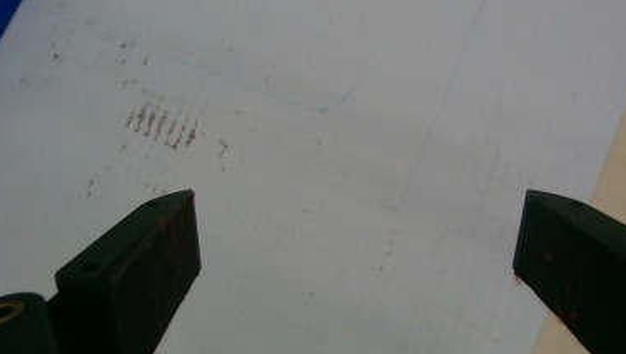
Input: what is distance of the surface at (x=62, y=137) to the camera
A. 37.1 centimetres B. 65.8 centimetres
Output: A.
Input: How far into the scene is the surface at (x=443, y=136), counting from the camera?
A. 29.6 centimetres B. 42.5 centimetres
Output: A.
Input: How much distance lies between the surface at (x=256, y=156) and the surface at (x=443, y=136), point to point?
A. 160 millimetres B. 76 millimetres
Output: A.
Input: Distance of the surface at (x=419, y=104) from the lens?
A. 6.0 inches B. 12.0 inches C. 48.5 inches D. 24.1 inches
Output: B.
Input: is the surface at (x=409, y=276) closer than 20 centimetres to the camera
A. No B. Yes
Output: A.
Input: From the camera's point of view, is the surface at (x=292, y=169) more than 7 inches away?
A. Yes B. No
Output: A.
